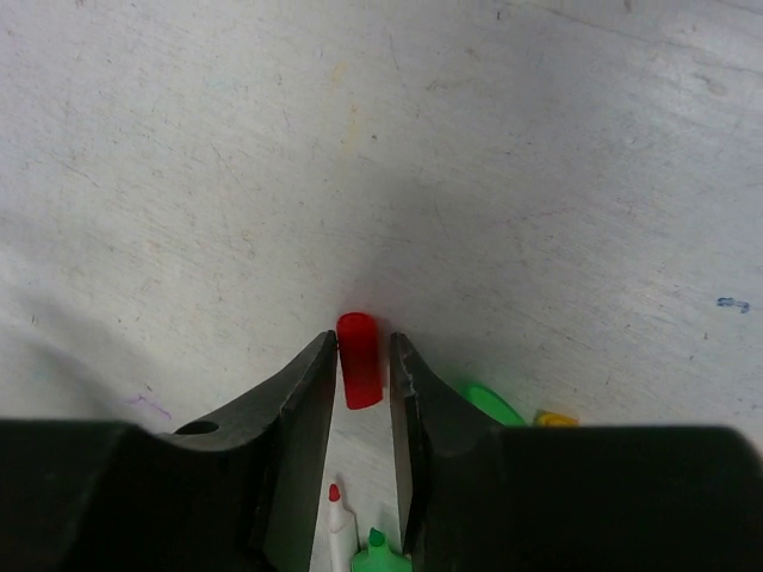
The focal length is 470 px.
Question: Before I do anything, I need to know how wide the small red pen cap at [355, 328] is.
Answer: 1.2 cm

